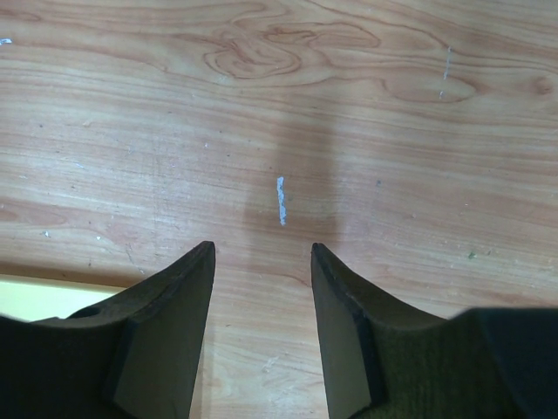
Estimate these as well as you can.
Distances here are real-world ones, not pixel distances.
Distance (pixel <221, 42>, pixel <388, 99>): 3.3 inches
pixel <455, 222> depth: 7.0 inches
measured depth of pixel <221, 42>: 6.3 inches
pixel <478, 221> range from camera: 7.0 inches
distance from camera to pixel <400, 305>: 3.2 inches
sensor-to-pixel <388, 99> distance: 6.4 inches
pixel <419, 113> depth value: 6.5 inches
